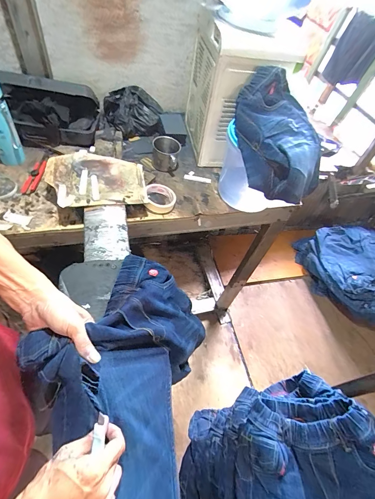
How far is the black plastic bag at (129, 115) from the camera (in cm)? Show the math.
Endpoints: (103, 112), (162, 112)
Physical size ≈ 19.4 cm
Size in the image = 162 - 103 = 59 px
Focal length ≈ 280 px
Distance = focal length · physical size / size in the image = 280 · 19.4 / 59 = 92.1 cm
